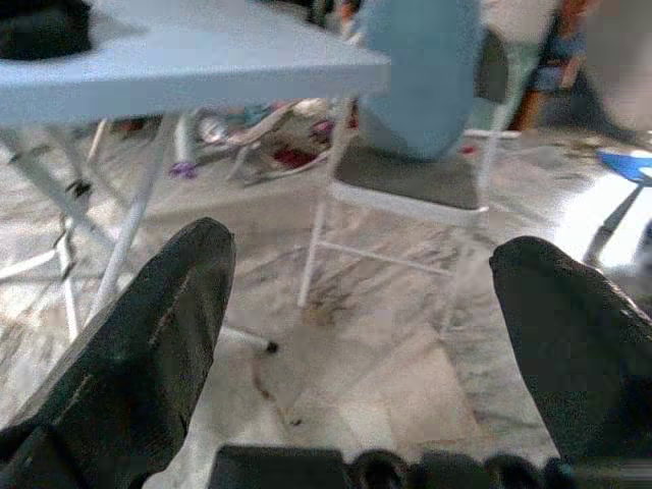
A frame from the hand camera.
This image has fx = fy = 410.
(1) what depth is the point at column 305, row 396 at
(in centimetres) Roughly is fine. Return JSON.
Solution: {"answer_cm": 96}
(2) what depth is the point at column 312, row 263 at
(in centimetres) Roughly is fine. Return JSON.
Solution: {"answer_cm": 115}
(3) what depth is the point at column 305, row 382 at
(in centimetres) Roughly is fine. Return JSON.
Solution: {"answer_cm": 99}
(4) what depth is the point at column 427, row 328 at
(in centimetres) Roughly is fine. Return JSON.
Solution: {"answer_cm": 117}
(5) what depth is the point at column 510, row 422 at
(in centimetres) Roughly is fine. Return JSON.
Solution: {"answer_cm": 98}
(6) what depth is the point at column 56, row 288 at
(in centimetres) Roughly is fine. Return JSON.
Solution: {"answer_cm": 111}
